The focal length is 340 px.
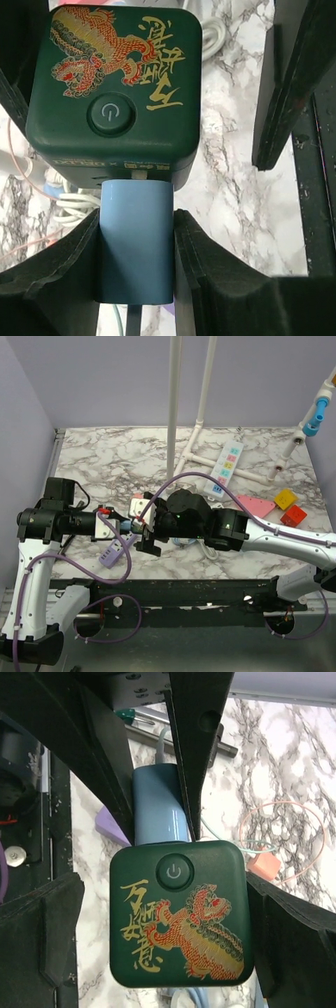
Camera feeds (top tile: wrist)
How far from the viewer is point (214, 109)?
0.438m

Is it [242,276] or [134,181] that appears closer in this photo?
[242,276]

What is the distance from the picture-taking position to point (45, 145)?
0.342 feet

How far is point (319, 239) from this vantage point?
36.5 centimetres

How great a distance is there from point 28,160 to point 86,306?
0.398 meters

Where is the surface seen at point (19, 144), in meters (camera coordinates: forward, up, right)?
(0.537, 0.038, -0.240)

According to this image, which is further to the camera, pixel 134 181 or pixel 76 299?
pixel 134 181

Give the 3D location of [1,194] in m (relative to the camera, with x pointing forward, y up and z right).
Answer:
(0.526, -0.042, -0.266)

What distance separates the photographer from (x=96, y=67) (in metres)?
0.109

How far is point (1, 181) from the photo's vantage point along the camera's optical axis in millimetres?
532

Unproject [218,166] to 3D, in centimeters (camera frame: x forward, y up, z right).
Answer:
(41.9, 0.1, 6.2)

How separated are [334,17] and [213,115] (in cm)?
35.6

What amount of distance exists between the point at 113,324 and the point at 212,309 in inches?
15.79

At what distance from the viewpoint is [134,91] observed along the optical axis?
4.21 inches

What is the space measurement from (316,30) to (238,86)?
0.359 m

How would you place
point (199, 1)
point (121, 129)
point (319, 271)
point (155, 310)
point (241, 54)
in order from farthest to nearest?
point (199, 1)
point (241, 54)
point (155, 310)
point (319, 271)
point (121, 129)

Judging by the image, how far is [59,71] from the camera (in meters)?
0.109

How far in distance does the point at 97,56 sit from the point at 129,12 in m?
0.020

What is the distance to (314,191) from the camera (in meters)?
0.378

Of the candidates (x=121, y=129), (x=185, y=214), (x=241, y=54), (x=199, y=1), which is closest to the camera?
(x=121, y=129)

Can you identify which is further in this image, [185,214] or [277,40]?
[185,214]

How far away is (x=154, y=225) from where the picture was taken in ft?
0.371

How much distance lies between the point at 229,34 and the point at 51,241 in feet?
1.235
